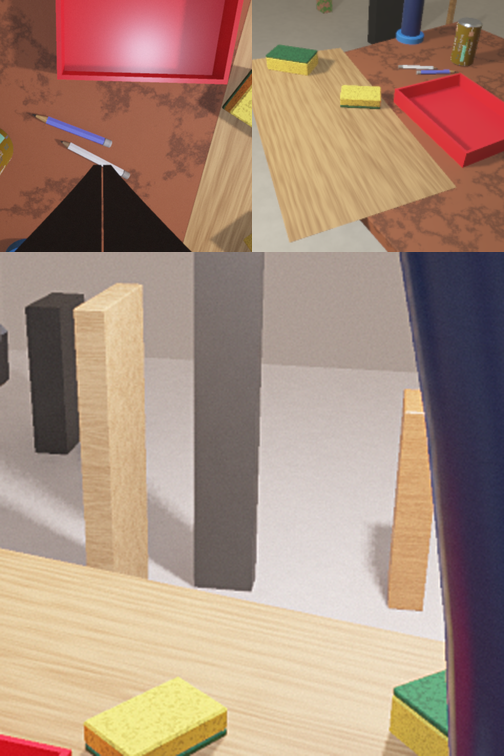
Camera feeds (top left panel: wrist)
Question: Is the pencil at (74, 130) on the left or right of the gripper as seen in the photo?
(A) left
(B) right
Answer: A

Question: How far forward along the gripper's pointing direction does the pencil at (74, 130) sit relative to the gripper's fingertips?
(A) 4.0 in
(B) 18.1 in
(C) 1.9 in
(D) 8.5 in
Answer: D

